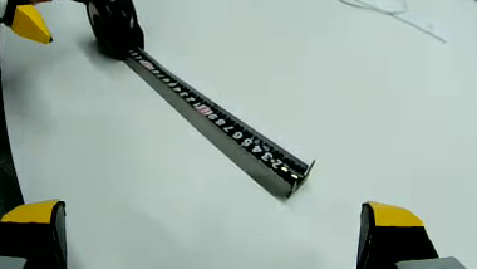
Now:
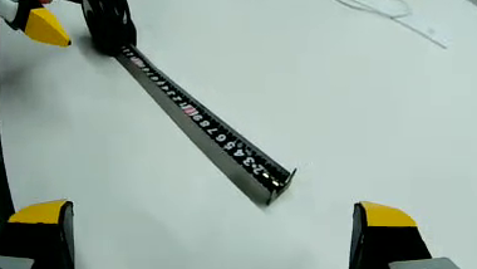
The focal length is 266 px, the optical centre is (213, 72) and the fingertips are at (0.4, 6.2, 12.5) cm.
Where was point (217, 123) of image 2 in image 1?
[233, 121]
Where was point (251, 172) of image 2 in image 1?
[270, 167]
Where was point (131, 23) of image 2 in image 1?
[137, 26]
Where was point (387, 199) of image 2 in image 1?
[394, 199]
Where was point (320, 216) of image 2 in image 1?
[324, 215]
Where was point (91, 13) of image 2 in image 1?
[97, 17]
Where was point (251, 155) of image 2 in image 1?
[269, 150]
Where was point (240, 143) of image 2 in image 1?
[257, 140]
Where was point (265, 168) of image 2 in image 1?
[283, 163]
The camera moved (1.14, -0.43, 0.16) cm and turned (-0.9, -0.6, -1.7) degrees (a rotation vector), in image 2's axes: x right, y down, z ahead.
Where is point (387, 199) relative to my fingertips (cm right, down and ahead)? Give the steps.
Same point in image 1: (394, 199)
Lens distortion: too large to triangulate
Depth ≈ 14.9 cm
Right of the camera ≈ 12.8 cm
Down from the camera ≈ 9.3 cm
From the fingertips = (right, down, depth) − fingertips = (12.8, 9.3, 14.9) − (0.4, 6.2, 12.5) = (12.4, 3.1, 2.4) cm
Would the fingertips close on that exact spot? no
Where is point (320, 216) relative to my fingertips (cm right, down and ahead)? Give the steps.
Same point in image 1: (324, 215)
Lens distortion: too large to triangulate
Depth ≈ 14.8 cm
Right of the camera ≈ 7.1 cm
Down from the camera ≈ 9.6 cm
From the fingertips = (right, down, depth) − fingertips = (7.1, 9.6, 14.8) − (0.4, 6.2, 12.5) = (6.7, 3.4, 2.3) cm
Would the fingertips close on that exact spot? no
